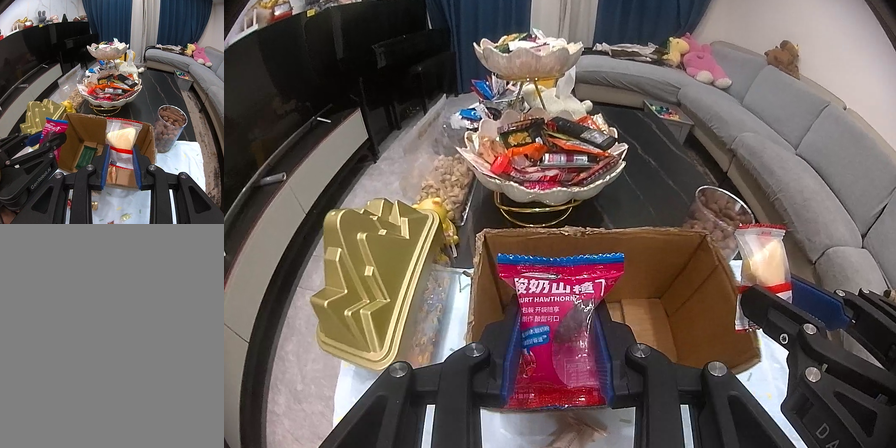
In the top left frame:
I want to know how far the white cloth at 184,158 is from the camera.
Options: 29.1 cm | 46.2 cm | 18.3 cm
29.1 cm
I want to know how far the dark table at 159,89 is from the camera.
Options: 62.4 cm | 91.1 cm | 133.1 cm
62.4 cm
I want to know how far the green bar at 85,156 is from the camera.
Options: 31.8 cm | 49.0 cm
31.8 cm
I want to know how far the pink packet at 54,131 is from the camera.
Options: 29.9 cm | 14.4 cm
14.4 cm
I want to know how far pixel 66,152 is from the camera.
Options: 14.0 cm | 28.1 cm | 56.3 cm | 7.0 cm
28.1 cm
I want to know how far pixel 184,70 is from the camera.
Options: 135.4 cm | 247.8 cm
135.4 cm
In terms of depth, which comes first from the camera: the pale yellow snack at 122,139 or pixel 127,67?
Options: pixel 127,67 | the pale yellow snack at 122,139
the pale yellow snack at 122,139
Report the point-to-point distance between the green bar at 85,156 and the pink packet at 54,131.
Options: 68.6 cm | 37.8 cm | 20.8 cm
20.8 cm
